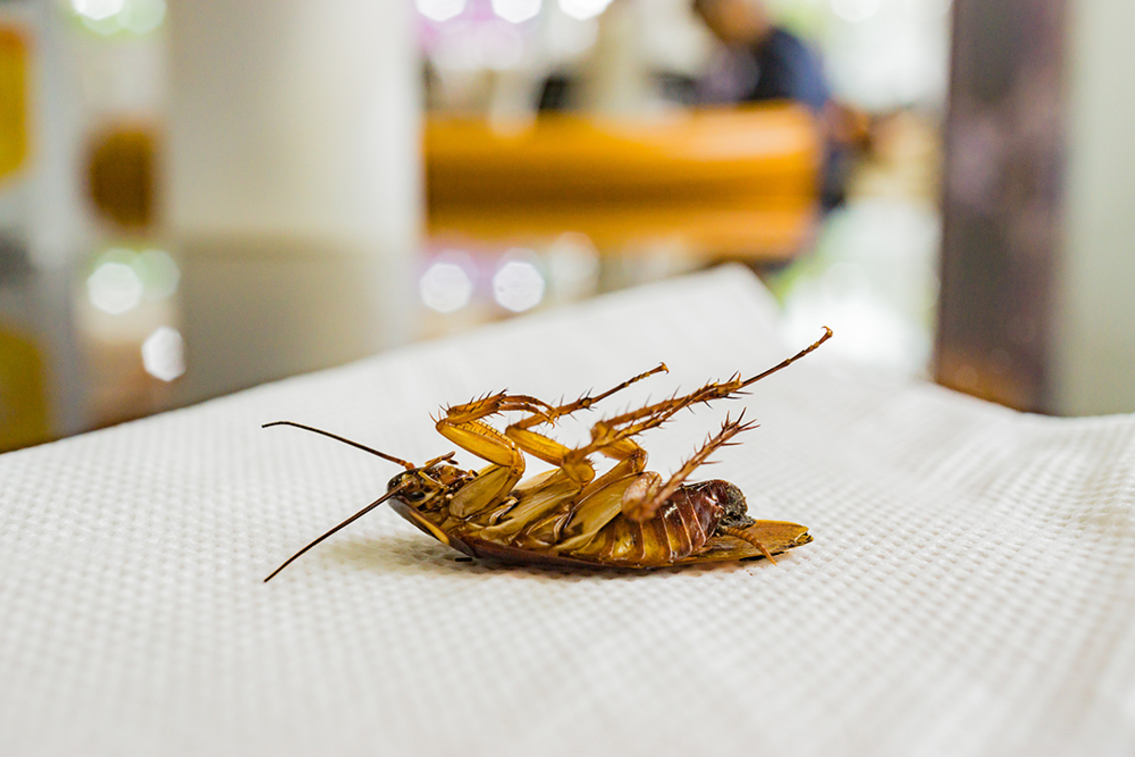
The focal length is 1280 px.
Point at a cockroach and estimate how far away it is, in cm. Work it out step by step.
Position in the image: (573, 486)
Endpoints: (265, 427), (805, 527)
Size in the image = √((805 - 265)² + (527 - 427)²) = 549 px
Actual size ≈ 5.0 cm
Depth = focal length × actual size / size in the image = 1280 × 5.0 / 549 = 11.7 cm
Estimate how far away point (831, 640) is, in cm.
9.9
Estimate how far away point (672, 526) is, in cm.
11.4
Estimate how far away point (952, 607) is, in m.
0.104
